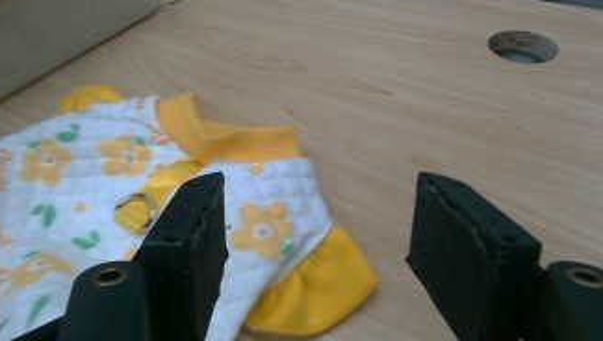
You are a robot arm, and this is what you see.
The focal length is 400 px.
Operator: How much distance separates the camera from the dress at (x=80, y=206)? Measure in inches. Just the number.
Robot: 8.1
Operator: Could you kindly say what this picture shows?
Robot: It shows a black two-fingered gripper above a wood-grain surface with a small floral garment lying on it.
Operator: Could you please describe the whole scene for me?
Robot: A small white quilted garment with a yellow and orange floral print and yellow trim lies on a light wood-grain surface. Two black gripper fingers reach in from the bottom of the view, one of them partly in front of the garment. There is a round hole in the surface toward the upper right, and part of a greyish-beige object shows in the upper left corner.
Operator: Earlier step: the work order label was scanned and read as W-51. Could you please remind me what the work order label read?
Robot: The work order label read W-51.
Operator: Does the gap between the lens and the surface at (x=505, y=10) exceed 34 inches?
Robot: Nope
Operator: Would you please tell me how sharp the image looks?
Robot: Slightly soft and grainy.
